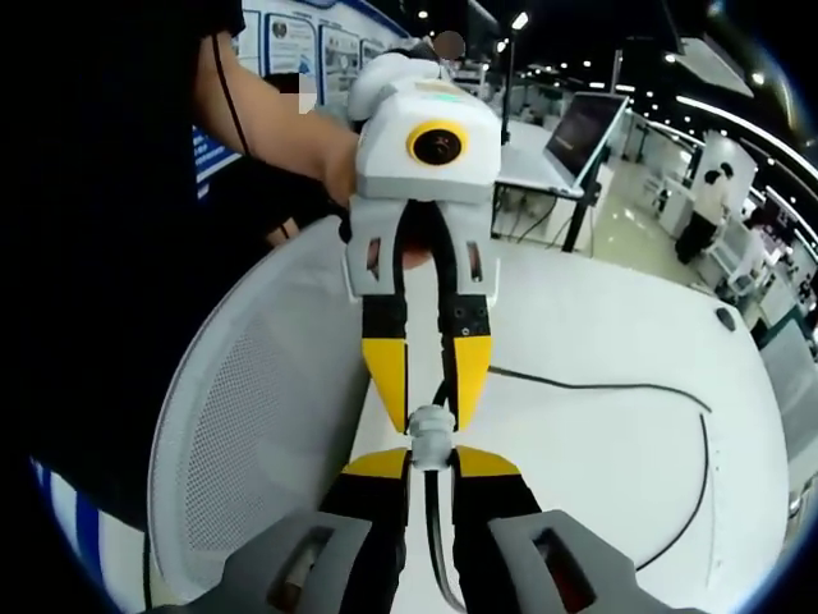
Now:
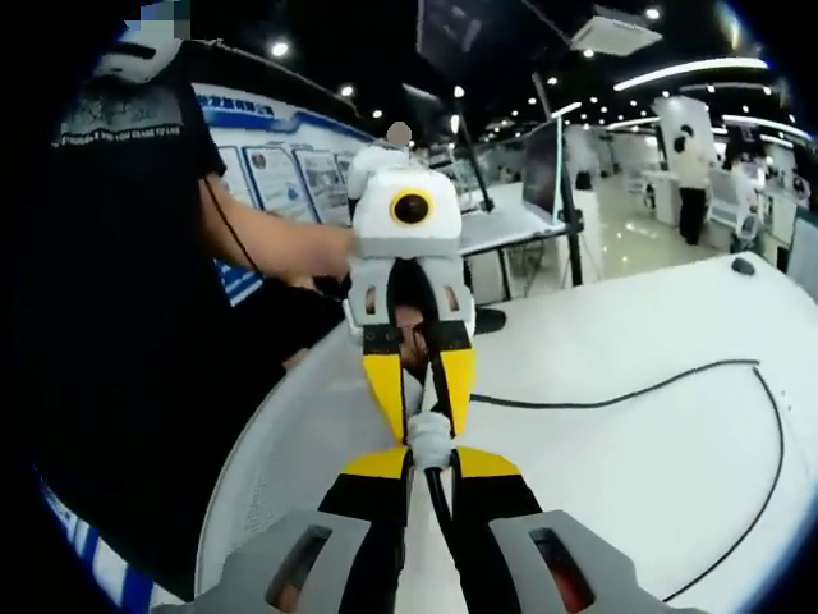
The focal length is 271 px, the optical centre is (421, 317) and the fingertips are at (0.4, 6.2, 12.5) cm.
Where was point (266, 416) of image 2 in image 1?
[225, 316]
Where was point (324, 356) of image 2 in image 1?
[294, 261]
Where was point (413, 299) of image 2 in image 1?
[424, 241]
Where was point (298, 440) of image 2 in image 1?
[256, 347]
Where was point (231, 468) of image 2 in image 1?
[185, 373]
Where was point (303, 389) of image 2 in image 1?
[268, 290]
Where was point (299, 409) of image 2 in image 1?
[262, 313]
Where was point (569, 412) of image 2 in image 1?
[538, 385]
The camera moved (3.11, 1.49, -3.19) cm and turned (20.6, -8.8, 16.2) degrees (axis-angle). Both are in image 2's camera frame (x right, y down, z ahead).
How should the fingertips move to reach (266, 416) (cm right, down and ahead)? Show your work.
Same point in image 1: (225, 316)
Lens distortion: too large to triangulate
Estimated depth ≈ 24.1 cm
Right of the camera ≈ -16.5 cm
Down from the camera ≈ 10.5 cm
Offset = (right, down, depth) - fingertips = (-16.5, 10.5, 24.1) - (0.4, 6.2, 12.5) = (-16.9, 4.3, 11.6) cm
Between the fingers? no
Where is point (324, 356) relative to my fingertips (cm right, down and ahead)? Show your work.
Same point in image 1: (294, 261)
Lens distortion: too large to triangulate
Estimated depth ≈ 33.4 cm
Right of the camera ≈ -12.6 cm
Down from the camera ≈ 5.0 cm
Offset = (right, down, depth) - fingertips = (-12.6, 5.0, 33.4) - (0.4, 6.2, 12.5) = (-13.0, -1.2, 20.9) cm
Between the fingers? no
